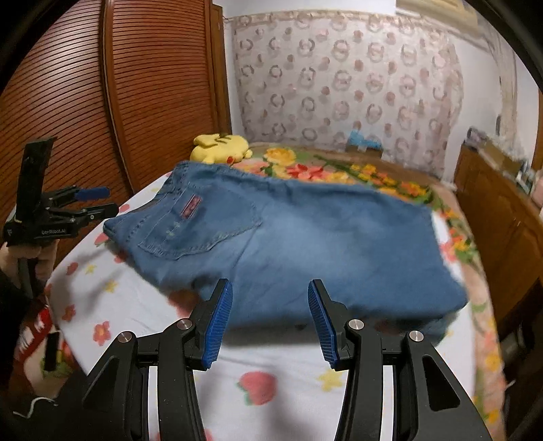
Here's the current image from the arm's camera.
1. Let me know the depth of the surface at (200, 167).
43.8 cm
2. How much distance separates the camera from the surface at (371, 70)?
123.4 cm
3. Compute the depth of the surface at (281, 335) in camera coordinates.
22.0 cm
4. Which has the larger depth value, the surface at (390, 112) or the surface at (222, 368)?
the surface at (390, 112)
5. Tell me whether the surface at (103, 331) is closer to the camera than the surface at (154, 179). Return a boolean.
true
6. How far do you reckon the surface at (103, 331) is from the surface at (371, 70)?
211.8 cm
7. Tell me the distance between the surface at (222, 368) and the surface at (281, 335).
7.6 cm
